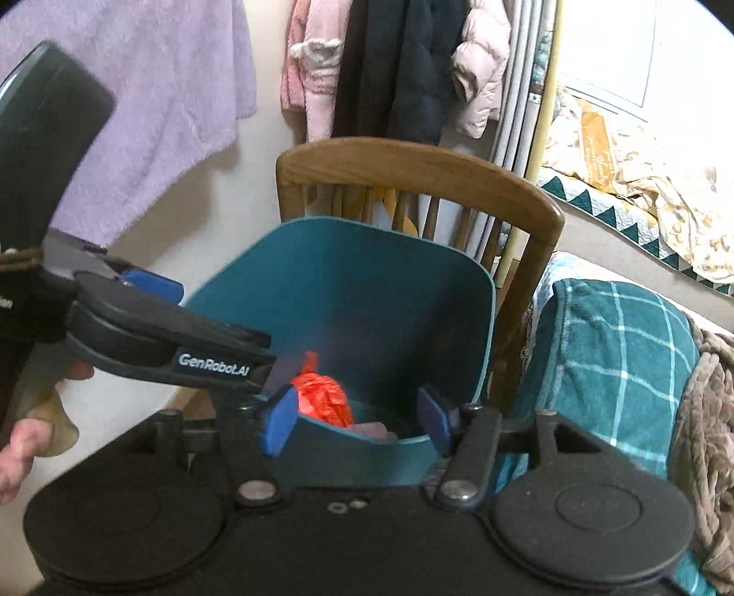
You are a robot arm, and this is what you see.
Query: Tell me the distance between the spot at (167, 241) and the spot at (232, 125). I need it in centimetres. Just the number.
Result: 34.2
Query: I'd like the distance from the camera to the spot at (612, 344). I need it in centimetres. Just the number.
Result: 40.3
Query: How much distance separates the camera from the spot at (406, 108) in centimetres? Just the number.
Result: 71.1
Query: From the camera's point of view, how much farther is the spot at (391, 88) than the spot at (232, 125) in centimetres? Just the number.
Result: 15.8
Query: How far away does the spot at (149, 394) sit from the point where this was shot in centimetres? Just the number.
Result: 81.0
